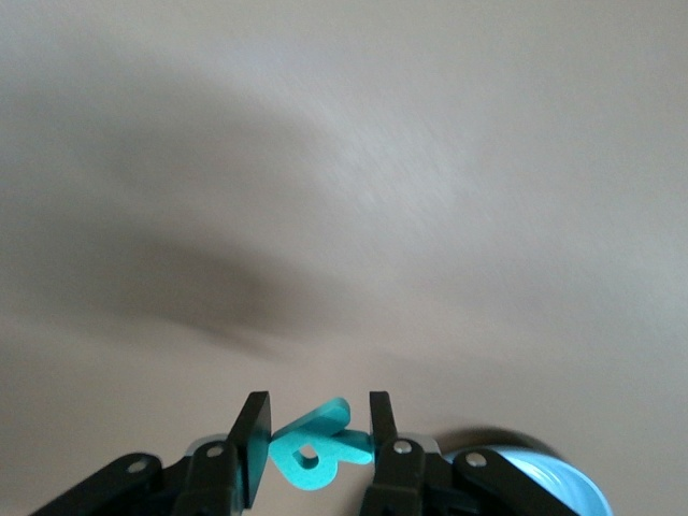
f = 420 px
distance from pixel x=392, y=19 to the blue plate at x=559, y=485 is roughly 32.9 cm
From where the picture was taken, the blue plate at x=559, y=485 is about 30.1 cm away.
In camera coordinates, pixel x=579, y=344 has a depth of 28.0 cm.
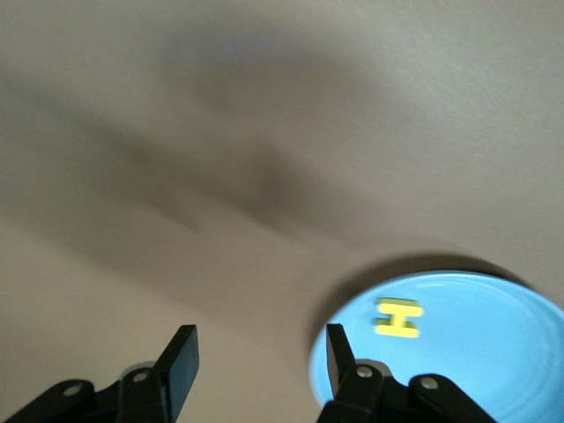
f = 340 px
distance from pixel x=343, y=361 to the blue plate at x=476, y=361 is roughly 21.3 cm
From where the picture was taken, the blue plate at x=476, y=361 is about 27.2 cm away.
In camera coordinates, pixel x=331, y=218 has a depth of 24.7 cm.
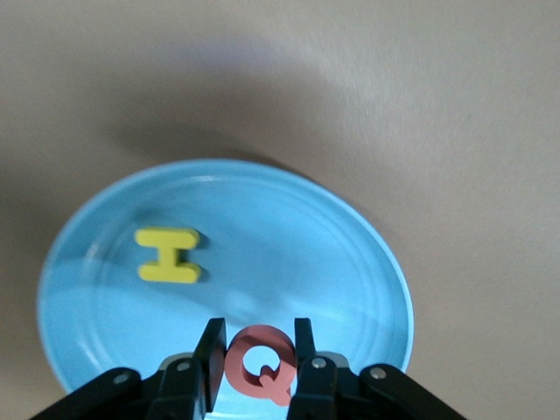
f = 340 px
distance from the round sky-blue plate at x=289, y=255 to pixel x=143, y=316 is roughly 9.5 cm
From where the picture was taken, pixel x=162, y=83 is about 16.2 cm away.
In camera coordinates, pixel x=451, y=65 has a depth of 15.8 cm.
